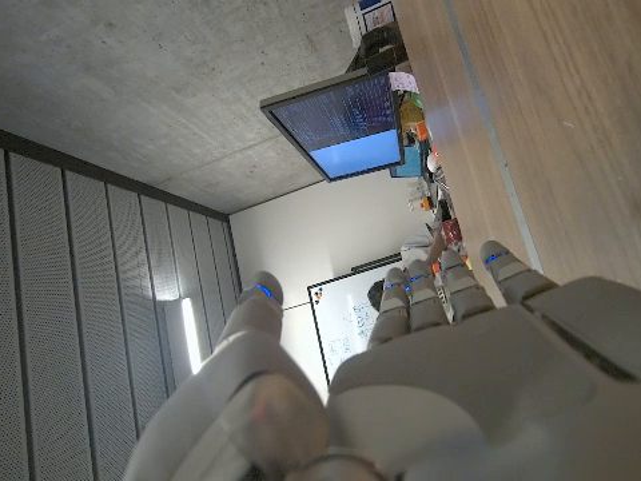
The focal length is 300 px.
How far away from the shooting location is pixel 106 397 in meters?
1.419

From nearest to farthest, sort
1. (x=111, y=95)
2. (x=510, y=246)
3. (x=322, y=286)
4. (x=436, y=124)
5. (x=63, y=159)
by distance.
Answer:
(x=510, y=246)
(x=436, y=124)
(x=111, y=95)
(x=63, y=159)
(x=322, y=286)

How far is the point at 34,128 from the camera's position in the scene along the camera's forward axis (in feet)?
4.682

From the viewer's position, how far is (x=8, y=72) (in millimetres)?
1169

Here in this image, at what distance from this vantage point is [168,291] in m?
1.913

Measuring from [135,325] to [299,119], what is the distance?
1.379m

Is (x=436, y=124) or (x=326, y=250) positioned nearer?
(x=436, y=124)

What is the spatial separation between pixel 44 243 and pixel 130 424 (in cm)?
83.2

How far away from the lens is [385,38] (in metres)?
0.825

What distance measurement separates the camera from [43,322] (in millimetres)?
1305

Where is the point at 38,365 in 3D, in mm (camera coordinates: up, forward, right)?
(-445, 1246, -1071)

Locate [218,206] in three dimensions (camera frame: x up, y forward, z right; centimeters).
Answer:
(24.9, 254.1, -81.4)

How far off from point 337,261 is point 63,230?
5.109 feet

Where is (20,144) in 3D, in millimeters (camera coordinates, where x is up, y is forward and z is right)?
(371, 1447, -1273)

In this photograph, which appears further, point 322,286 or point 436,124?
point 322,286

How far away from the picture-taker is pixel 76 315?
141.9 centimetres

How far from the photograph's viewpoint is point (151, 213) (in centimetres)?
197.7

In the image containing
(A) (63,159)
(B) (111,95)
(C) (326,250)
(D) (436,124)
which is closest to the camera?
(D) (436,124)

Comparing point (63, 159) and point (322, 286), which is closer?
point (63, 159)

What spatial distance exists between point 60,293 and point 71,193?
0.460 meters

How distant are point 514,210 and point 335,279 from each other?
191.3 centimetres

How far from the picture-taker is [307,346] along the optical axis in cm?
230.6

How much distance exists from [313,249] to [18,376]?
1656 millimetres
